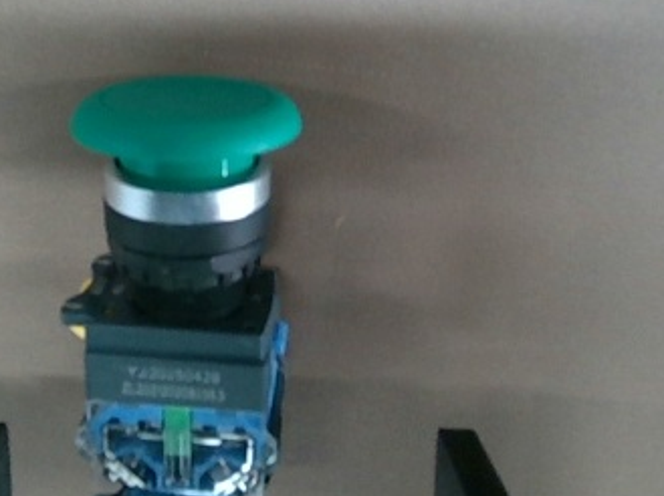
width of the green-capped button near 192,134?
~1.4 inches
